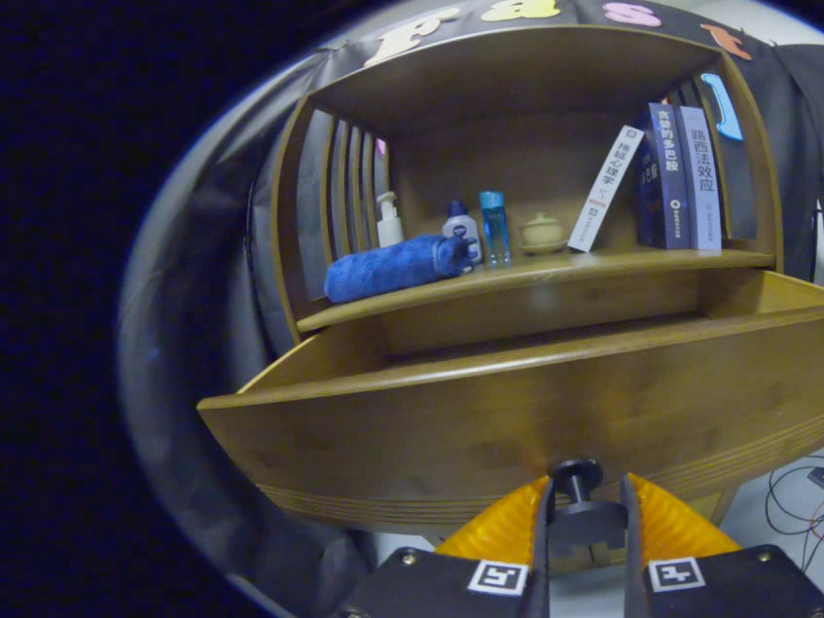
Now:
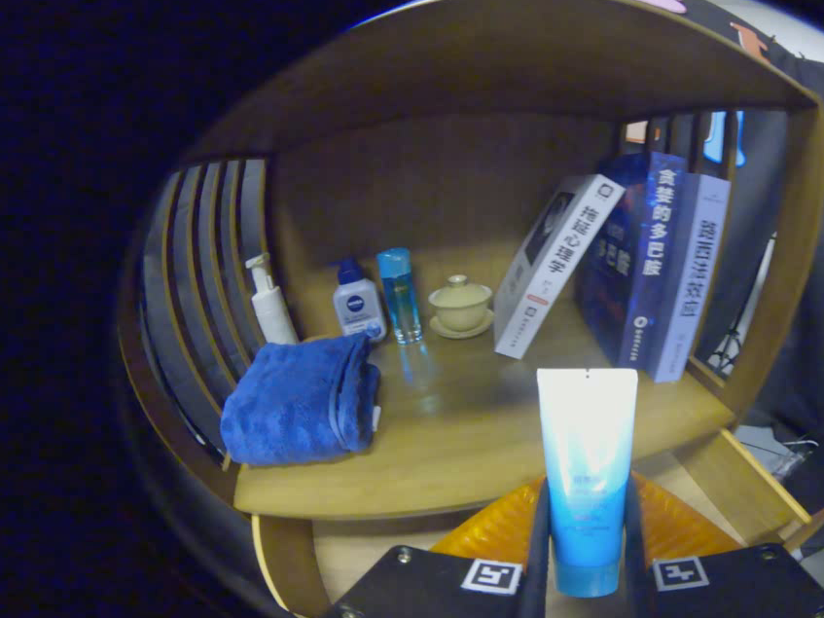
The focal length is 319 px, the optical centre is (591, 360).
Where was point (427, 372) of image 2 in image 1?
[513, 261]
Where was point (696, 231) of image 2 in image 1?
[690, 136]
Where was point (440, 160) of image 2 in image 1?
[520, 144]
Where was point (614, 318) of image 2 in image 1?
[658, 214]
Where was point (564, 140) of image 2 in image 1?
[607, 127]
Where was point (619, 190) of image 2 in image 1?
[640, 133]
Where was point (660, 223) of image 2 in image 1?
[668, 139]
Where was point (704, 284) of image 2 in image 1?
[710, 168]
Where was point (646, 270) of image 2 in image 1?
[668, 167]
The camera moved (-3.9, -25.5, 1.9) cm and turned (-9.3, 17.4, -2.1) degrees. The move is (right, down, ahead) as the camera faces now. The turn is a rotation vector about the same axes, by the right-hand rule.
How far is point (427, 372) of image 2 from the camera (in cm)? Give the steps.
Match in image 1: (513, 261)
Lens distortion: too large to triangulate
Depth ≈ 33.7 cm
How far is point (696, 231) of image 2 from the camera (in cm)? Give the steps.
Match in image 1: (690, 136)
Lens distortion: too large to triangulate
Depth ≈ 25.8 cm
